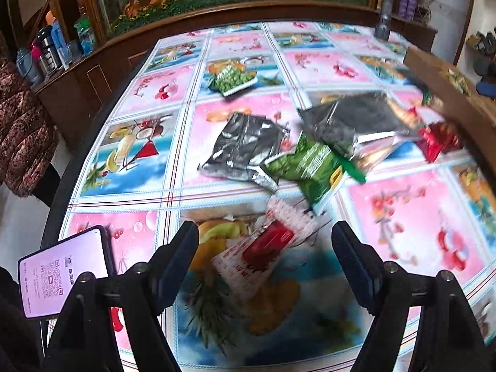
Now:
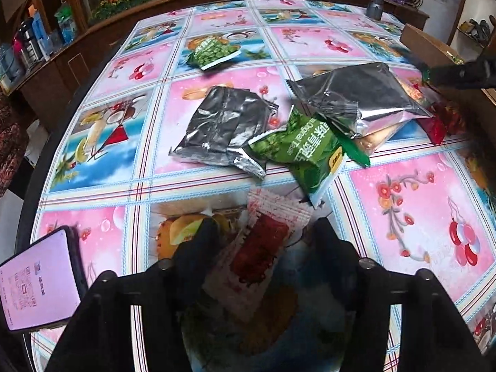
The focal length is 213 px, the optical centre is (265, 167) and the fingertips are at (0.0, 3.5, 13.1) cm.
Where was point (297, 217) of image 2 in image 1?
[304, 223]
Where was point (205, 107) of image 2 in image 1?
[228, 131]
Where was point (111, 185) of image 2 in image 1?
[143, 193]
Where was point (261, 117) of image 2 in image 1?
[275, 141]
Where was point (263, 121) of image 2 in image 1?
[277, 144]
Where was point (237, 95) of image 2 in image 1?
[255, 122]
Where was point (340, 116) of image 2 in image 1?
[340, 141]
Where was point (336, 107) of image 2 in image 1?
[337, 133]
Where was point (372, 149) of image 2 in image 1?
[369, 167]
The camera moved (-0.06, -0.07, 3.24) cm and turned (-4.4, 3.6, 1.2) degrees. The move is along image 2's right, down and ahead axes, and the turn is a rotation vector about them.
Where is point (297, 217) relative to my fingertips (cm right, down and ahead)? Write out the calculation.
Same point in image 1: (304, 223)
Lens distortion: too large to triangulate
Depth: about 11.8 cm
Right of the camera = (x - centre x) * depth / focal length = (297 - 265) * 11.8 / 213 = 1.8 cm
Down from the camera = (y - centre y) * depth / focal length = (217 - 167) * 11.8 / 213 = 2.8 cm
Offset = (right, down, depth) - fingertips = (1.8, 2.8, 11.8) - (0.0, 3.5, 13.1) = (1.8, -0.7, -1.3) cm
Is that point where the fingertips would close? yes
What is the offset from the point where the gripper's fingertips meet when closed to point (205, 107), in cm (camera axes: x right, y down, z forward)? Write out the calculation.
Same point in image 1: (228, 131)
Lens distortion: small
With the camera's turn undone = (228, 131) rotated by (4.4, -3.6, -1.2) degrees = (212, 114)
Parallax in x = 212 - 205 = 7 px, too small to triangulate
Depth: about 15.8 cm
Right of the camera: about -4.8 cm
Down from the camera: about -4.6 cm
Offset = (right, down, depth) - fingertips = (-4.8, -4.6, 15.8) - (0.0, 3.5, 13.1) = (-4.8, -8.1, 2.7) cm
Is that point where the fingertips would close? no
